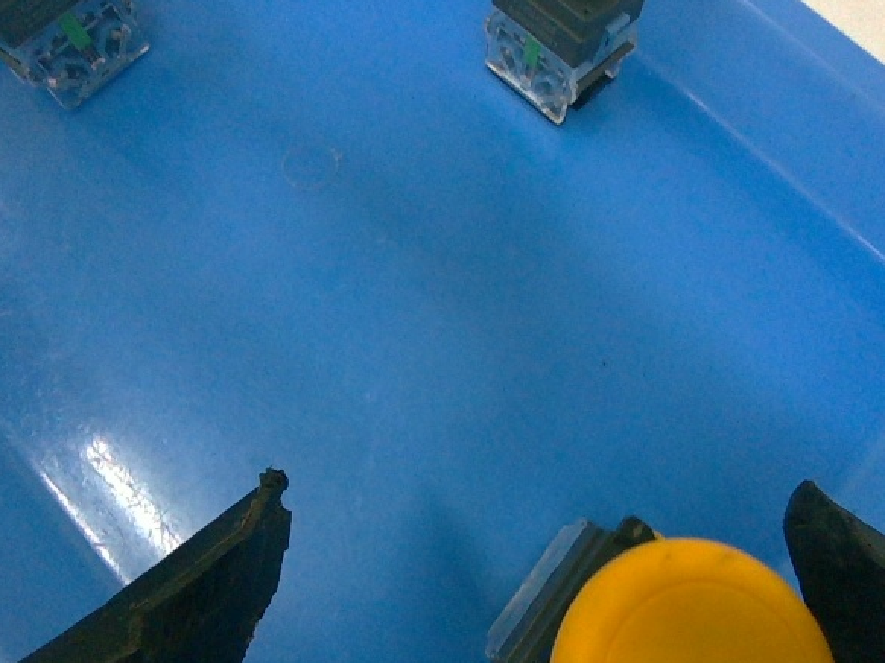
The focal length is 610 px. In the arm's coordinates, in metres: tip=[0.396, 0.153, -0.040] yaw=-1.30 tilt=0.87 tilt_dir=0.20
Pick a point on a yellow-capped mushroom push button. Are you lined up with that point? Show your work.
Yellow-capped mushroom push button: at (694, 628)
Spot straight below the gripper: (501, 527)
Offset right in the image ≈ 0.016 m
Offset up in the image ≈ -0.017 m
Image right, in the arm's axes = (cos(yaw), sin(yaw)) = (cos(-1.30), sin(-1.30)) = (0.267, -0.964)
Image up, in the arm's axes = (-sin(yaw), cos(yaw)) = (0.964, 0.267)
Move = offset right × image right + offset up × image up = 0.016 × (0.267, -0.964) + (-0.017) × (0.964, 0.267) = (-0.012, -0.020) m
Goal = tip + move = (0.396, 0.153) + (-0.012, -0.020) = (0.384, 0.133) m
Distance to move = √((-0.012)² + (-0.020)²) = 0.023 m
Lined up (within 0.02 m)? 0.023 ≥ 0.02, so no
